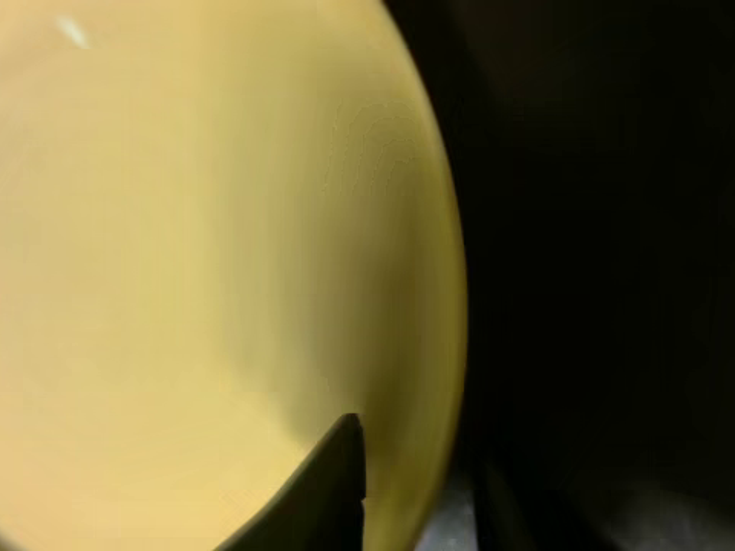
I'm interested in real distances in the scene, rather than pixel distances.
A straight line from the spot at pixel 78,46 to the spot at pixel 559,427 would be 13 cm long.
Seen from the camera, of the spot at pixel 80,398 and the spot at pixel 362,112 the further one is the spot at pixel 80,398.
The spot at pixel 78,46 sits 12 cm from the camera.
